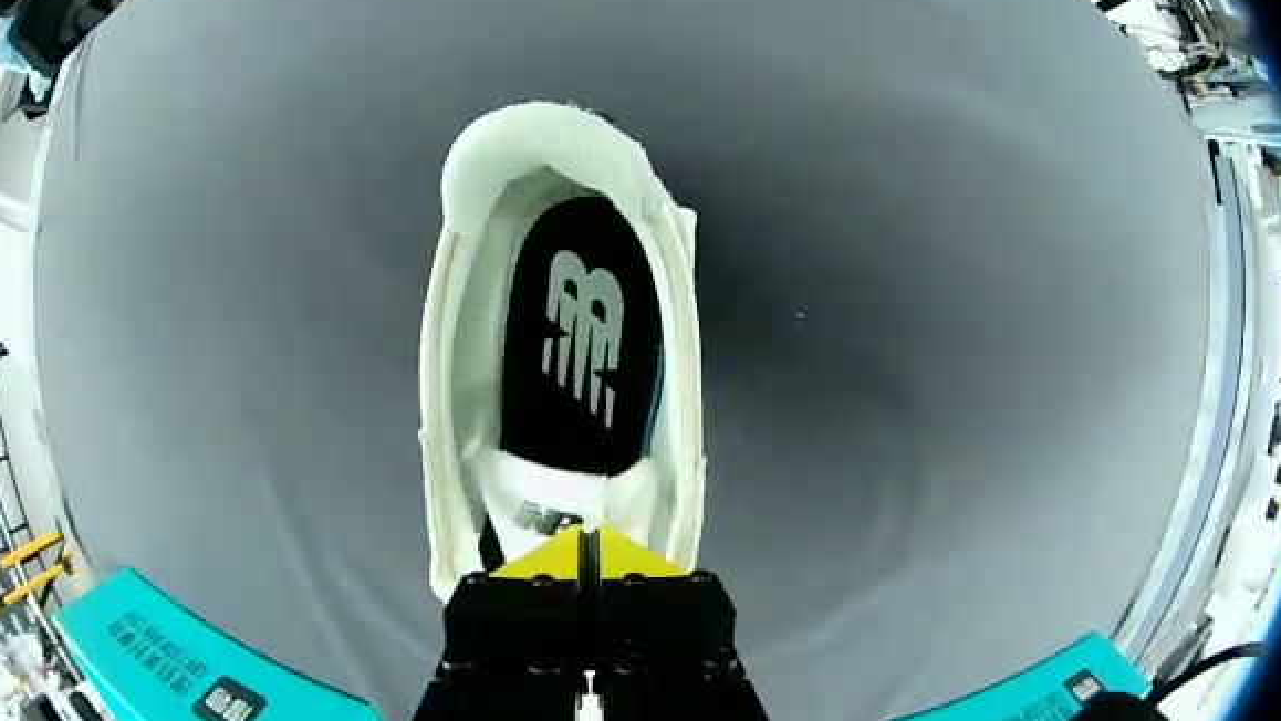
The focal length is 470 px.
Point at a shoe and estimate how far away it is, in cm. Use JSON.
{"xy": [558, 348], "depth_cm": 16.3}
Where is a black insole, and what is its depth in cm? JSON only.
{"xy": [582, 310], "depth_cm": 16.2}
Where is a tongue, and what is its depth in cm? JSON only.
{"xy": [534, 503], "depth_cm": 13.2}
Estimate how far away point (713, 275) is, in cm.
19.8
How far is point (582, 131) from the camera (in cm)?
9.7
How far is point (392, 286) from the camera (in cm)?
21.1
